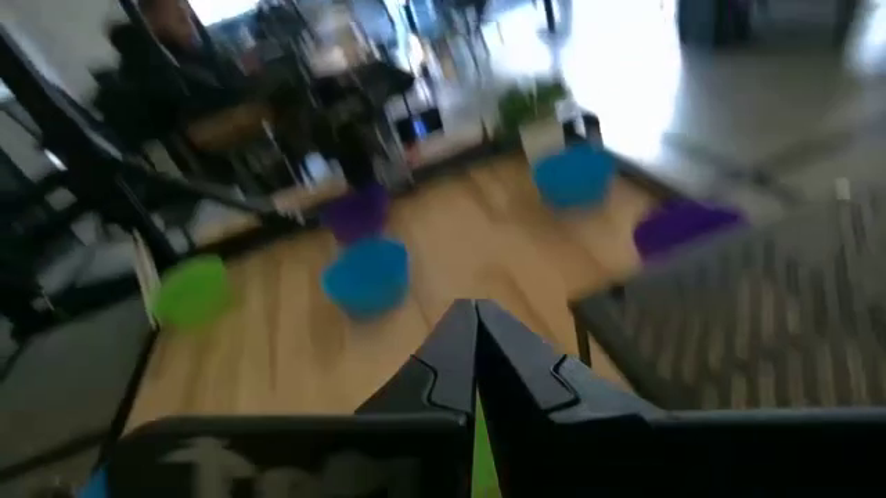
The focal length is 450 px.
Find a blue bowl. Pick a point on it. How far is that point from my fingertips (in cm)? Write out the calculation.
Where the fingertips would meet: pixel (482, 323), depth ~ 10.9 cm
Blue bowl: pixel (367, 275), depth ~ 60.2 cm
Ahead = object depth - fingertip depth = 60.2 - 10.9 = 49.3 cm
Right of the fingertips ~ -10.6 cm
Down from the fingertips ~ 2.0 cm
Distance = sqrt(ahead**2 + right**2 + down**2) = sqrt(49.3**2 + (-10.6)**2 + 2.0**2) = 50.5 cm
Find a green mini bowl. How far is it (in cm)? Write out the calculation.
Location: (191, 296)
Edges: (152, 306), (228, 281)
Apparent span = sqrt((228 - 152)**2 + (306 - 281)**2) = 80 px
True span ~ 11.1 cm
Depth = focal length * true span / apparent span = 450 * 11.1 / 80 = 62.4 cm
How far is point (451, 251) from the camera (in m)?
0.629
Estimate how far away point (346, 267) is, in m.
0.603
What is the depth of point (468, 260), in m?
0.601
